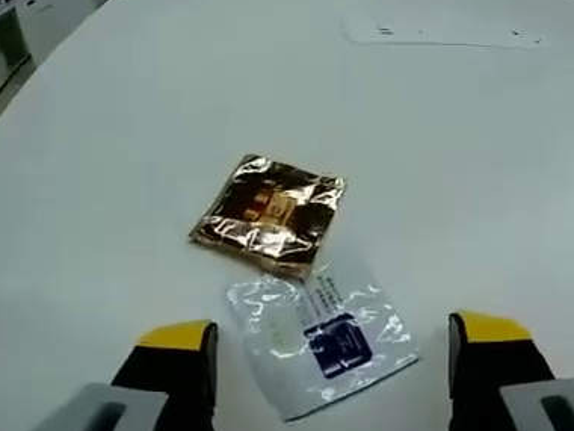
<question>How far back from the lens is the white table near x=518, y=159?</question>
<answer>I'd say 17.0 cm.</answer>
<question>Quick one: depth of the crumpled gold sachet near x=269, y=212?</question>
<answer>About 16.4 cm from the camera.</answer>
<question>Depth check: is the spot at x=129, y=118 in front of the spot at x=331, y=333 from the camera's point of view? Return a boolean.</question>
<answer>false</answer>
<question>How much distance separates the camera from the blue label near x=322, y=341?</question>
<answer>It's roughly 12.6 cm from the lens.</answer>
